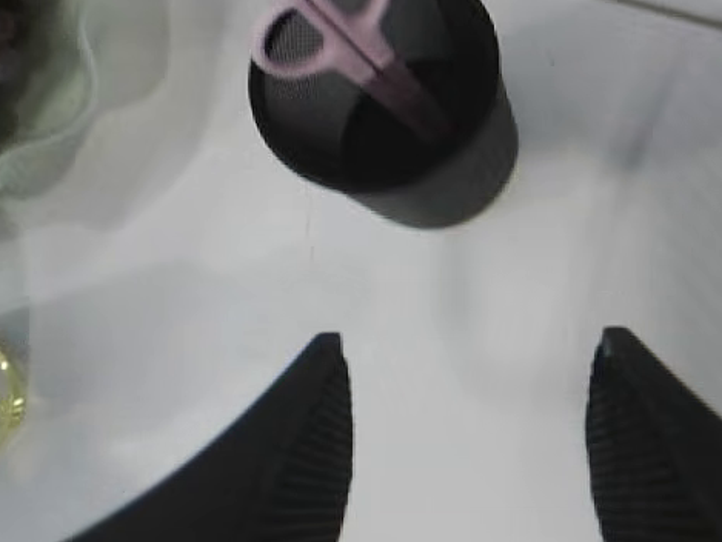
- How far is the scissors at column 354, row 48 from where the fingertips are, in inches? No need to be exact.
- 6 inches
